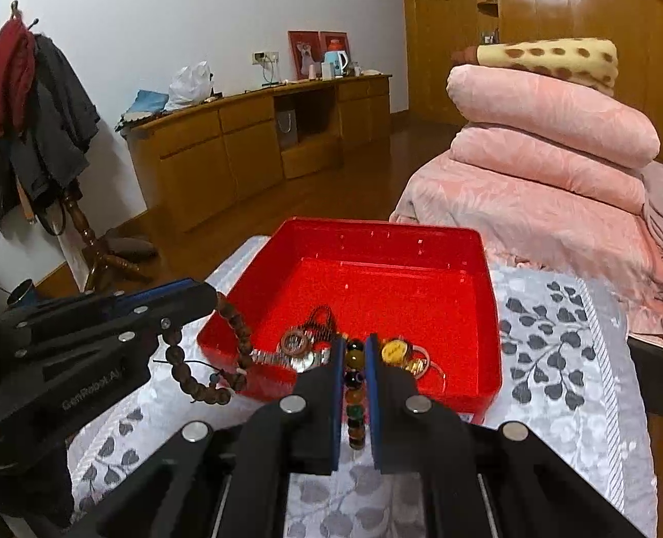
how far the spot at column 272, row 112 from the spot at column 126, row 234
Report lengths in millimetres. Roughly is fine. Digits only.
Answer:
1131
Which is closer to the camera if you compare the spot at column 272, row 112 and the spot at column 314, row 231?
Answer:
spot at column 314, row 231
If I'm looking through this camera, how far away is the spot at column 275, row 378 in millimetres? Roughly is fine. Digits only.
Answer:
229
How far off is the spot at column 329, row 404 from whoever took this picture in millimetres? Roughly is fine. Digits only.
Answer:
80
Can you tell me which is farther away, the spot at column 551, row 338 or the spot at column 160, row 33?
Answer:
spot at column 160, row 33
